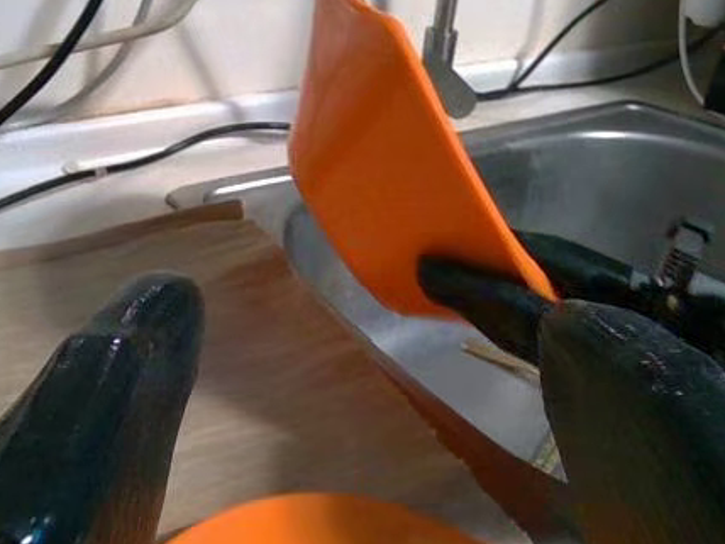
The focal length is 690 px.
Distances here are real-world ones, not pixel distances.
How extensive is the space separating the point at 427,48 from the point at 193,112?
8.13 inches

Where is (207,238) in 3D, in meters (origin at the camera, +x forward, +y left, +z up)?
(0.417, 0.095, 0.020)

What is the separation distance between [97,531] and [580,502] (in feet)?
0.20

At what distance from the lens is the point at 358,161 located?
25.6 cm

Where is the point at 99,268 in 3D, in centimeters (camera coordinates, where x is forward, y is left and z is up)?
(38.3, 15.1, 0.2)

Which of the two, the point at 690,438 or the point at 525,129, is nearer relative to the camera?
the point at 690,438

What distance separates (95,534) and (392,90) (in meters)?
0.18

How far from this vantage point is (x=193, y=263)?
39.3cm

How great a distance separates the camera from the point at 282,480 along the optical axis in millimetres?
268

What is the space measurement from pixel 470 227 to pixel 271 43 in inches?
15.16

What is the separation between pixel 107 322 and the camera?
8.0 cm

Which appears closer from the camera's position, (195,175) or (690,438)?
(690,438)

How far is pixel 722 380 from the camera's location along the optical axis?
0.07m

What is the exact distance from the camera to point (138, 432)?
0.07 meters

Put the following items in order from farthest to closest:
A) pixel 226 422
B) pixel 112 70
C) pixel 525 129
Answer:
pixel 525 129, pixel 112 70, pixel 226 422

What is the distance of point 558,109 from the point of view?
2.340 feet

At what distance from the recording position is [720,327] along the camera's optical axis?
231 millimetres

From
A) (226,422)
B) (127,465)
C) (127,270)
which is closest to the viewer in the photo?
(127,465)

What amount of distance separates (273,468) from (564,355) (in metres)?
0.20

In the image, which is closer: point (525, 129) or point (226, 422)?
point (226, 422)

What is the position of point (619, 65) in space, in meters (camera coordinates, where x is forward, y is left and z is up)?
(0.820, -0.296, 0.240)

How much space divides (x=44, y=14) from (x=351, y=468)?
14.25 inches

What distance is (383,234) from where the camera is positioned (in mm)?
267
